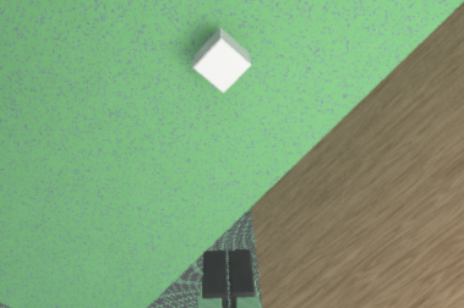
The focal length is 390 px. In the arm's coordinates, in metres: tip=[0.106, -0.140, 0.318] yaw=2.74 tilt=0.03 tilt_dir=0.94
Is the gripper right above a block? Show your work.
Block: pixel (222, 60)
Where the gripper would land: (222, 53)
Error right in the picture ~ 0.001 m
Error up in the picture ~ -0.006 m
Picture right, in the arm's axes = (cos(yaw), sin(yaw)) = (cos(2.74), sin(2.74)) = (-0.920, 0.391)
Picture up, in the arm's axes = (-sin(yaw), cos(yaw)) = (-0.391, -0.920)
Move = error right * picture right + error up * picture up = 0.001 * (-0.920, 0.391) + (-0.006) * (-0.391, -0.920) = (0.001, 0.006) m
Target = tip + move = (0.106, -0.140) + (0.001, 0.006) = (0.107, -0.134) m
Distance to move = sqrt(0.001**2 + 0.006**2) = 0.006 m
Lined up (within 0.02 m)? 0.006 < 0.02, so yes
